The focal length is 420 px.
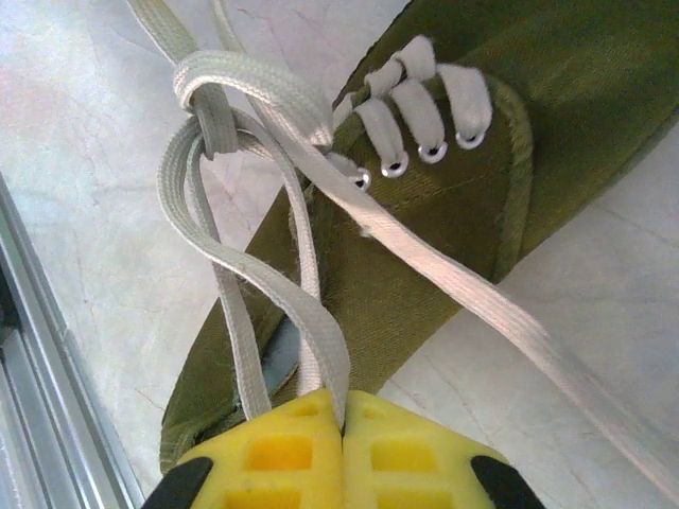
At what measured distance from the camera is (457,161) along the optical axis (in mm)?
121

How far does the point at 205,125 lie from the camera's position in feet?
0.335

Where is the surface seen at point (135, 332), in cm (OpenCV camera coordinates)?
(-12.0, 4.6, 24.9)

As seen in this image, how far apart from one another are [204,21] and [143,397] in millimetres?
230

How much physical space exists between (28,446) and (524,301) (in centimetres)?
32.7

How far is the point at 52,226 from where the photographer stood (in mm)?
304

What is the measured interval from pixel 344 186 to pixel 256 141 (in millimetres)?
26

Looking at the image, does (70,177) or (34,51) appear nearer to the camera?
(70,177)

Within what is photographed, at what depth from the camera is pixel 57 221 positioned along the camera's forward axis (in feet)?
0.992

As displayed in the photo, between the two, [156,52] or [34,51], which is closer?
[156,52]

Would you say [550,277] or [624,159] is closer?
[624,159]

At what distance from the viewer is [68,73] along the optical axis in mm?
321

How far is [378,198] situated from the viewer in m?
0.122

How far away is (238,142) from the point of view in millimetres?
109

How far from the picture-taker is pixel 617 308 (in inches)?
5.58

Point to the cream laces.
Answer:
(293,300)

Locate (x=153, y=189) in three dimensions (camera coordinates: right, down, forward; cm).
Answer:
(-11.3, -4.1, 25.8)

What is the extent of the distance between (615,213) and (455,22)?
8.6 cm
